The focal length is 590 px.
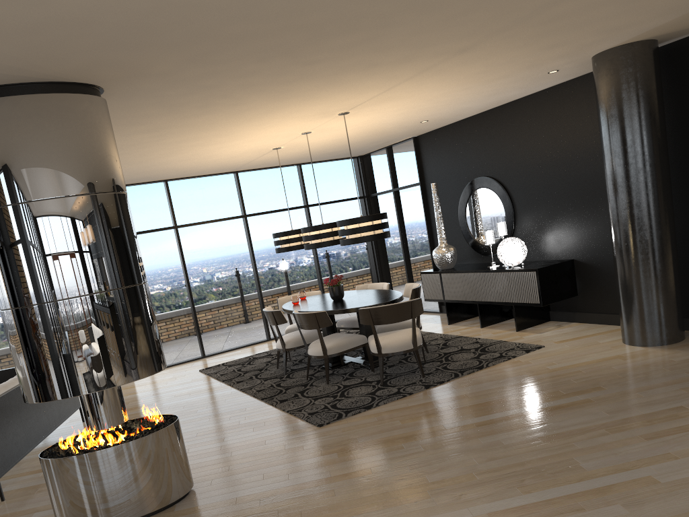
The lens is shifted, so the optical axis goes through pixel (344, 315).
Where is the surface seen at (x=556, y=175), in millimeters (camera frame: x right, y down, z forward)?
(2461, -1628, 6908)

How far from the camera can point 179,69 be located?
3665 mm

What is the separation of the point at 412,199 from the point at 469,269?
2.08 meters

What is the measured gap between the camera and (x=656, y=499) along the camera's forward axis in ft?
9.85

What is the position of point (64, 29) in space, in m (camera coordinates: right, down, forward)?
(-1.30, -1.33, 2.76)

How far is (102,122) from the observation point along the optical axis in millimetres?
3687

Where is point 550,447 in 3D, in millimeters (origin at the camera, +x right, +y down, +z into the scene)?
(1326, 852, 3820)

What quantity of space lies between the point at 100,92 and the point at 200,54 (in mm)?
822

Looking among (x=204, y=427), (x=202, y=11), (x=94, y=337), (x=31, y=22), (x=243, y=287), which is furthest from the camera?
(x=243, y=287)

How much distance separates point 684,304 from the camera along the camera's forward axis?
5918 millimetres

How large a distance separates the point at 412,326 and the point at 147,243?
476 centimetres

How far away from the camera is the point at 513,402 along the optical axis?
4782 mm

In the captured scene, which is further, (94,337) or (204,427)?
(204,427)

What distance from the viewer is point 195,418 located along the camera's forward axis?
595 centimetres

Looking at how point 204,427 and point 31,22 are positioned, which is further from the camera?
point 204,427

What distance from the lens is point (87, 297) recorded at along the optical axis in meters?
3.60

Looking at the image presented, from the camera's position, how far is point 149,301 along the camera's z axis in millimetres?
3917

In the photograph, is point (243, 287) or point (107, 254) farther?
point (243, 287)

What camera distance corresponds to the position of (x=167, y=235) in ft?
29.1

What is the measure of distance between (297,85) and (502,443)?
10.0 feet

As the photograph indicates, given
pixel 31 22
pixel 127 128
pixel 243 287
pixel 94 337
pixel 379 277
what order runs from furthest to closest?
pixel 379 277
pixel 243 287
pixel 127 128
pixel 94 337
pixel 31 22

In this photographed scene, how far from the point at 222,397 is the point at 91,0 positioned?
15.3ft

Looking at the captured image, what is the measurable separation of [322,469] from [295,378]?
2709 millimetres
